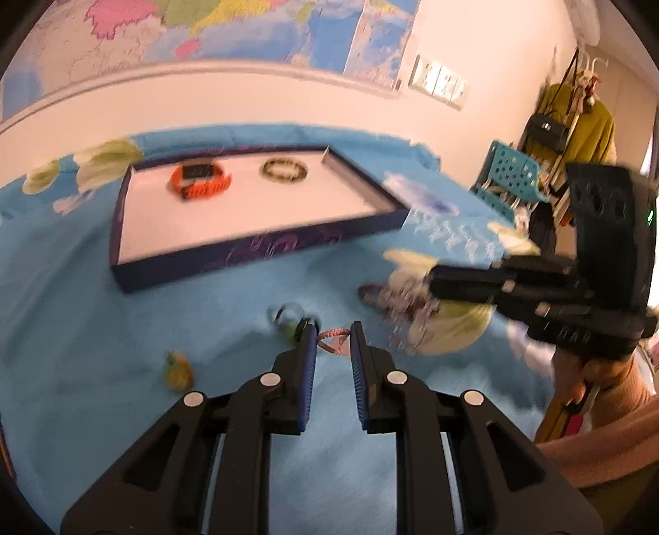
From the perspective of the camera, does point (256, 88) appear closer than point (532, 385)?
No

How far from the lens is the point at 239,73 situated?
287 millimetres

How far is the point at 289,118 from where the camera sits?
38.9 cm

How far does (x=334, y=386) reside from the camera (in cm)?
14.3

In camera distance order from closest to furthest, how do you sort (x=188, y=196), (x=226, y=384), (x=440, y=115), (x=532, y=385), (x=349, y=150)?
(x=226, y=384), (x=532, y=385), (x=188, y=196), (x=349, y=150), (x=440, y=115)

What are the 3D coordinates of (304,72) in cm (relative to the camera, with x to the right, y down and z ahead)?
(-4.6, -32.7, 33.6)

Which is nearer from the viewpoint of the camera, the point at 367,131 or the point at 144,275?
the point at 144,275

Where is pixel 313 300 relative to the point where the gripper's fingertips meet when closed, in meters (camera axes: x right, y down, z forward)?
(-0.013, -0.009, 0.058)

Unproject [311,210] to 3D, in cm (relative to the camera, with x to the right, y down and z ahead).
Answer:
(-2.2, -6.1, 27.6)

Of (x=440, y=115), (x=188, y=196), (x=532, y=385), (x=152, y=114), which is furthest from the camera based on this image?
(x=440, y=115)

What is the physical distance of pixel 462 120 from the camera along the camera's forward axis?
61.3cm

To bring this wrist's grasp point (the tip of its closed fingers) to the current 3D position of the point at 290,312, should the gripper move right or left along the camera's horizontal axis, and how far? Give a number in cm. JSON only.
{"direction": "left", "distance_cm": 2.9}

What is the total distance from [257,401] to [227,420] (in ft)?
0.04

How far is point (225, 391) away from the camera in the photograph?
0.12m

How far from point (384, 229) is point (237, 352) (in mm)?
201

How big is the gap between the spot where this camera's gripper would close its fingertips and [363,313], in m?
0.07

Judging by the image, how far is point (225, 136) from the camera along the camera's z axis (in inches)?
13.07

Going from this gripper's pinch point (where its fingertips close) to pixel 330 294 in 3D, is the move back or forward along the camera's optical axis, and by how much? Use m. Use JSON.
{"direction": "forward", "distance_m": 0.067}

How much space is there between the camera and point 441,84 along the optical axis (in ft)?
1.56

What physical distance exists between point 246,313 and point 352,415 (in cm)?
9.5

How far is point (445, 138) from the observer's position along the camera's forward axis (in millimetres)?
635

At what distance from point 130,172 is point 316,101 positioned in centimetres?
33.2

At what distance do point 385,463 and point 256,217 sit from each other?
0.24 meters

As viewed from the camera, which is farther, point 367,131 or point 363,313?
point 367,131

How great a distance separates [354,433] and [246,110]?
438 millimetres

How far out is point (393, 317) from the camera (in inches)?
7.67

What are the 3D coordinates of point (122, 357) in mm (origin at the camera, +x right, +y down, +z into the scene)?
(-131, 58, 110)
